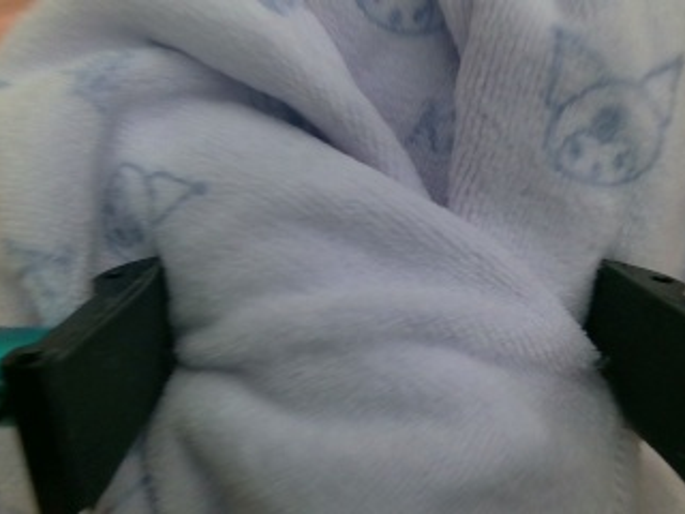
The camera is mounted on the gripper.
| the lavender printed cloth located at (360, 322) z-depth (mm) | 80 |
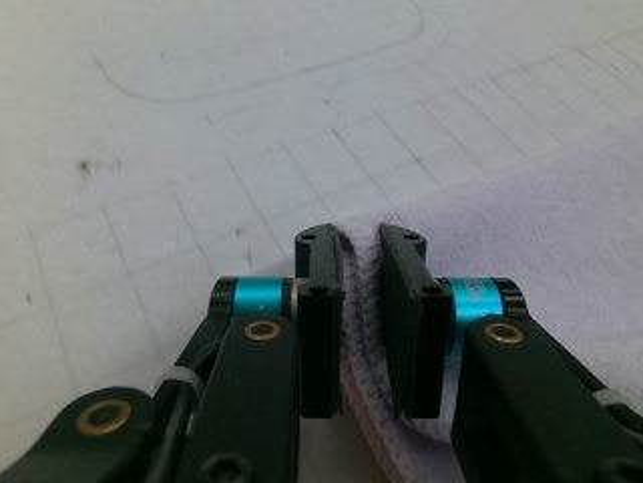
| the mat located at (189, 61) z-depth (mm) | 164 |
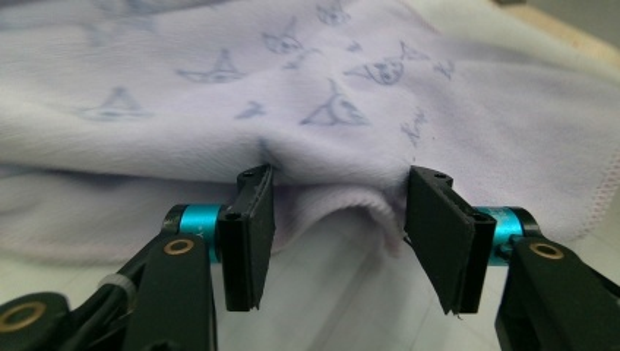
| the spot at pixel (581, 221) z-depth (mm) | 129 |
